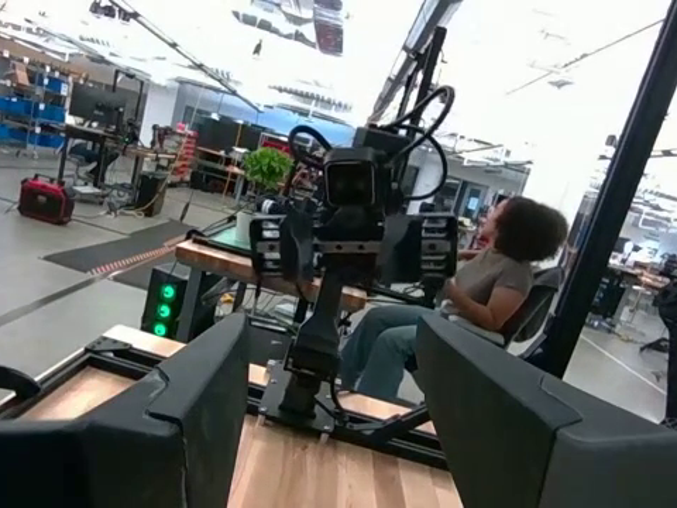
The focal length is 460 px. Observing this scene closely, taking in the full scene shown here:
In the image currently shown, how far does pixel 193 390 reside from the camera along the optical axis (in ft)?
0.217

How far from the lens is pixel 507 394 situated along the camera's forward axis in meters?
0.071

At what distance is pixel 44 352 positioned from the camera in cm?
209.1

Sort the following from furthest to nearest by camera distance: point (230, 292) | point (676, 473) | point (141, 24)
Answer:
point (141, 24), point (230, 292), point (676, 473)

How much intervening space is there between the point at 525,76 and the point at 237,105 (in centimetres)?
304.8

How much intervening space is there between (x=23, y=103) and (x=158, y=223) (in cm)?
202.2

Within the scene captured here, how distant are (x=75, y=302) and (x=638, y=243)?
206.40 inches

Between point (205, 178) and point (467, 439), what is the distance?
5.566 meters

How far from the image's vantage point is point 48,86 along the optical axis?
15.945 ft

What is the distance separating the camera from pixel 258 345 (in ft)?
8.100

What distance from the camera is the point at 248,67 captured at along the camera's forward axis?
5047mm

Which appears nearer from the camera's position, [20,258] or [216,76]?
[20,258]

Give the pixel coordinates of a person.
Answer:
(461, 305)

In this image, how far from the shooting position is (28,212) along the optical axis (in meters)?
3.977

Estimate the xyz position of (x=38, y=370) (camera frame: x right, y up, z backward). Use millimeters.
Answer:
(-1357, -527, -1949)

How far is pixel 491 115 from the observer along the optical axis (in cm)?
495.9

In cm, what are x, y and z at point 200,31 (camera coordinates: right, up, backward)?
(-153.1, 246.8, -495.7)

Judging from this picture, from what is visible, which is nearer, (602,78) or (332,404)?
(332,404)
